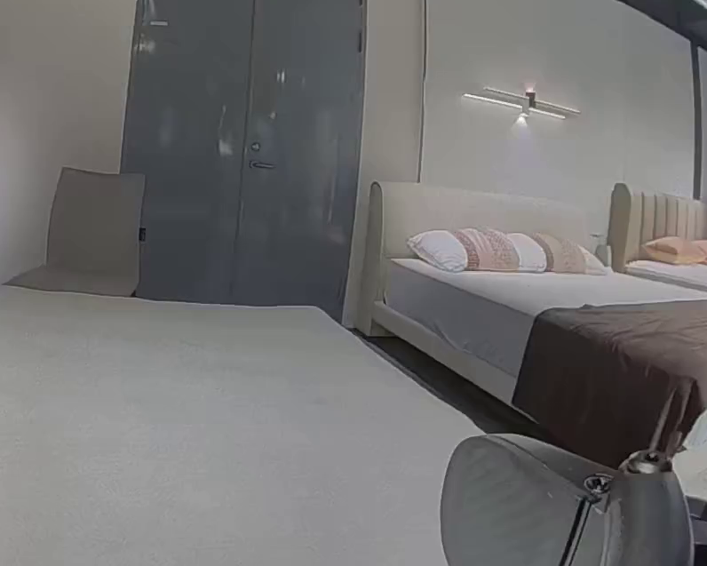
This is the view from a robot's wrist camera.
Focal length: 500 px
Question: How far from the camera would you say the spot at pixel (423,307) is? Measure in meters. Leave out the unit.
Answer: 2.65

Question: In three-dimensional space, how far apart are the spot at pixel (502,181) and the spot at pixel (280,200)? Measure in meters. Leave out the unit.
Answer: 1.65

Question: Guess how far the spot at pixel (502,181) is from the lens. Measure in meters. Leave out the unit.
Answer: 3.58

Question: Give an estimate of the distance between the spot at pixel (489,393) and the spot at pixel (550,314). Measure in meters. Leave out the unit.
Answer: 0.42

Question: I'm wondering how far the spot at pixel (423,307) is from the spot at pixel (339,369). Measure in meters. Leave out the unit.
Answer: 1.70

Question: What is the depth value of the spot at pixel (489,393)? Measure in meters. Leave out the unit.
Answer: 2.06

